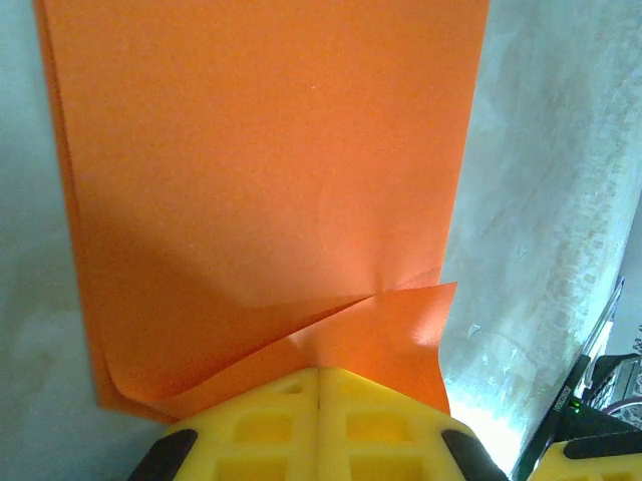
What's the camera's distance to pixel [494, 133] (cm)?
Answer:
13.4
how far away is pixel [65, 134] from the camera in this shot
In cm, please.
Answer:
4.7
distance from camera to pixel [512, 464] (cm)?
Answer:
31.6
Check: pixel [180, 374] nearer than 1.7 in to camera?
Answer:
No.
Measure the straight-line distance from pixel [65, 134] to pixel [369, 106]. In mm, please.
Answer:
59
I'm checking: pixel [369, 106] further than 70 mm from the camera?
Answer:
Yes.
